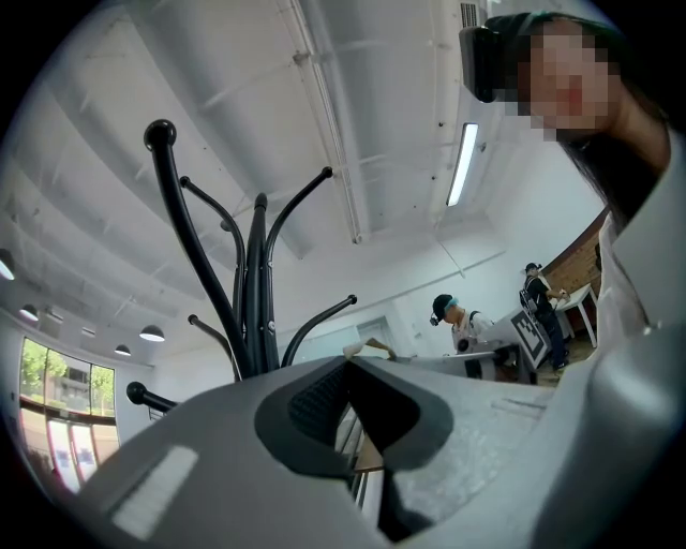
From the camera's viewpoint, the closer of the point at (200, 356) and the point at (249, 278) is the point at (249, 278).
Looking through the camera, the point at (369, 269) is about two hundred eighty-nine centimetres away.
Straight-line distance, the point at (249, 278) to the point at (200, 356): four hundred fifty-one centimetres.
As the crow flies, the point at (401, 273) to the point at (369, 269) is fifty-seven centimetres.
The point at (249, 247) sits twenty-three centimetres from the camera.
